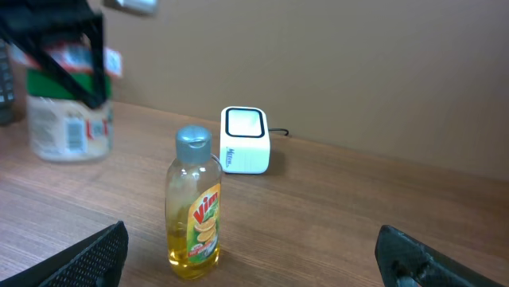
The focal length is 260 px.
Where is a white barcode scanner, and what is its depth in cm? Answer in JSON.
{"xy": [244, 154], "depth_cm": 45.5}
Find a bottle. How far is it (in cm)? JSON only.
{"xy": [193, 176], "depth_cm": 22.9}
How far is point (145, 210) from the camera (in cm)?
36.3
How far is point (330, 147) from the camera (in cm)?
60.4
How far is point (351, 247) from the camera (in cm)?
33.7
